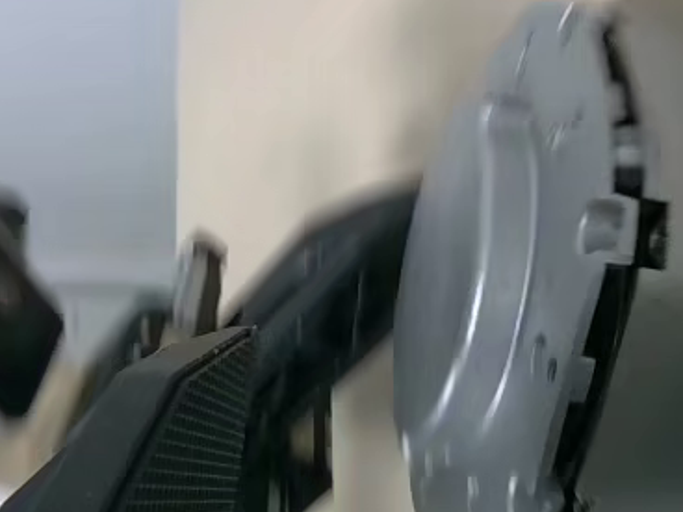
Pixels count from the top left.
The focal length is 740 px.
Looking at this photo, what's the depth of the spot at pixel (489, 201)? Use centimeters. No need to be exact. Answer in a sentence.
The spot at pixel (489, 201) is at a depth of 9 cm.
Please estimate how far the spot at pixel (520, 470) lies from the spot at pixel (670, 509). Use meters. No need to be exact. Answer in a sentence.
The direct distance between the spot at pixel (520, 470) and the spot at pixel (670, 509) works out to 0.02 m.
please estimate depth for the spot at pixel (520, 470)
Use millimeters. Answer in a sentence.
The distance between the lens and the spot at pixel (520, 470) is 78 mm.
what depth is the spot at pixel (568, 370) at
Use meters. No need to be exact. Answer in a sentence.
The spot at pixel (568, 370) sits 0.07 m from the camera.
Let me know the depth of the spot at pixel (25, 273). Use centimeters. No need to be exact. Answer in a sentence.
The spot at pixel (25, 273) has a depth from the camera of 17 cm.
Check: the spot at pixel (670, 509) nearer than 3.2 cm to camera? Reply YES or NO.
NO
